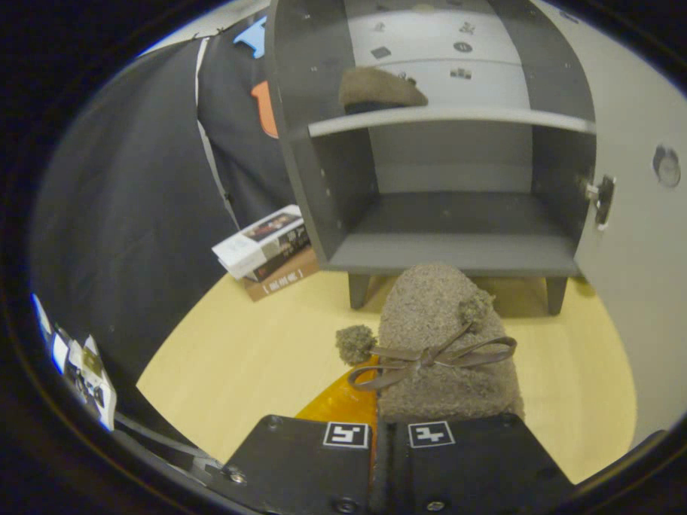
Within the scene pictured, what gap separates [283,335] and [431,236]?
317 millimetres

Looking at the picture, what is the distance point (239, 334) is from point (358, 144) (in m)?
0.477

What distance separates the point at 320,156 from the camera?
12.34 inches

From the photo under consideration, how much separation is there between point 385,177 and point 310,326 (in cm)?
39.8

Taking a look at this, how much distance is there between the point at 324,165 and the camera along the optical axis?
32.6 cm

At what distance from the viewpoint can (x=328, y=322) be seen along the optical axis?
0.418 metres

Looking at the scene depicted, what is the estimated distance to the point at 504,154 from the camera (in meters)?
0.383

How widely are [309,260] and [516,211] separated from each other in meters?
0.449

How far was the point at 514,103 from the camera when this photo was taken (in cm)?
29.0

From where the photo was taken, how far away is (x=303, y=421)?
0.069m

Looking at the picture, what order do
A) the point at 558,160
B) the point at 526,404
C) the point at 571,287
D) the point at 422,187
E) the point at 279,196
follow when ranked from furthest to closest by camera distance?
the point at 279,196 > the point at 422,187 > the point at 571,287 > the point at 558,160 > the point at 526,404

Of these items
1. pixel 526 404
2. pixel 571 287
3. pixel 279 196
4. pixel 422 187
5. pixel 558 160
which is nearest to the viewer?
pixel 526 404

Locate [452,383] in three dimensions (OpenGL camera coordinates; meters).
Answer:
(0.047, -0.067, -0.088)

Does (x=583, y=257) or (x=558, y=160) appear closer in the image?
(x=583, y=257)

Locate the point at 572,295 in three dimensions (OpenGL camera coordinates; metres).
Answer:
(0.427, -0.083, -0.297)

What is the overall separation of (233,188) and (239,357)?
764 millimetres

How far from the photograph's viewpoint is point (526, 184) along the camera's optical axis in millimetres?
397

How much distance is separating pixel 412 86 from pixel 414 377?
1.269ft

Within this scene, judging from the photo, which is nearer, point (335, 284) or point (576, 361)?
point (576, 361)

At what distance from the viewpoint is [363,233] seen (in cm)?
40.0

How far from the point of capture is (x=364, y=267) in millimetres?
325

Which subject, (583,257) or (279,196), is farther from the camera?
(279,196)

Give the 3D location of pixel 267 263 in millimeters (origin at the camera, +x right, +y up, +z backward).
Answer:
(-166, -13, -512)
